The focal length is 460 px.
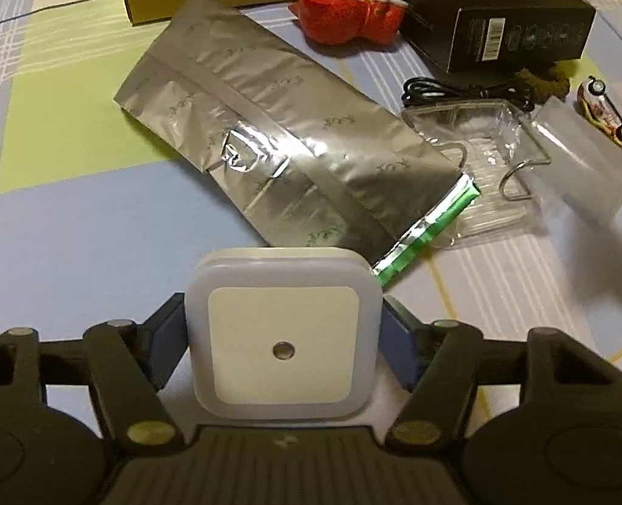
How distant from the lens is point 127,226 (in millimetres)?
210

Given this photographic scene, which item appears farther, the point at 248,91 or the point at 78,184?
the point at 78,184

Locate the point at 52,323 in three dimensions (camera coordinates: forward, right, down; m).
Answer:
(0.186, -0.119, 0.037)

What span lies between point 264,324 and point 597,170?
0.201 metres

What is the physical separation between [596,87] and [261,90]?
223 millimetres

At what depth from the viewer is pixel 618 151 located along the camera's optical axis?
0.226 metres

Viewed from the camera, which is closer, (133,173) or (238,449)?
(238,449)

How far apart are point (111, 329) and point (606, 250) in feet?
0.844

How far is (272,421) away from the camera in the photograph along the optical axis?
161 millimetres

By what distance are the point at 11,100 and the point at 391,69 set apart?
0.248 metres

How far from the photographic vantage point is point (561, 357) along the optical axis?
8.6cm

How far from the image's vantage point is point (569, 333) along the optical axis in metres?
0.205

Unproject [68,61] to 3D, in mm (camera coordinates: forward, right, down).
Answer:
(250, -160, -122)

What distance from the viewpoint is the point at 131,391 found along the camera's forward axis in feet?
0.243

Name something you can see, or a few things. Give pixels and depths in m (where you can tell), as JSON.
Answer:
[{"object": "black box", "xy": [493, 17], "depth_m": 0.223}, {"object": "translucent cup", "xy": [578, 167], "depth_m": 0.220}, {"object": "black cable", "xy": [456, 91]}, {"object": "hook", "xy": [486, 173], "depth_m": 0.235}, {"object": "red Doraemon toy", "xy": [349, 11], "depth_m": 0.241}, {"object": "silver foil pouch", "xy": [279, 136], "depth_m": 0.188}]

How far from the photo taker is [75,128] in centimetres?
23.0

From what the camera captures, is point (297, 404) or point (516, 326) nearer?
point (297, 404)

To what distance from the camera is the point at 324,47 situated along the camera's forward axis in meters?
0.272
